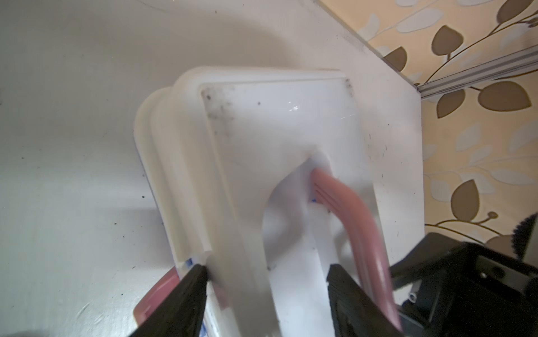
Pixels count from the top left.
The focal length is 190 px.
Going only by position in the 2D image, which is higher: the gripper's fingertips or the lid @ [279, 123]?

The lid @ [279, 123].

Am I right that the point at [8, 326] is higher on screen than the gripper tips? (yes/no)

No.

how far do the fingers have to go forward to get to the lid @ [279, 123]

Approximately 3.8 cm.

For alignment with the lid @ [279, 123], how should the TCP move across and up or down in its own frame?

Right by 0.7 cm and up by 6.3 cm.

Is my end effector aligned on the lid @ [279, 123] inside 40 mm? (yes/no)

no

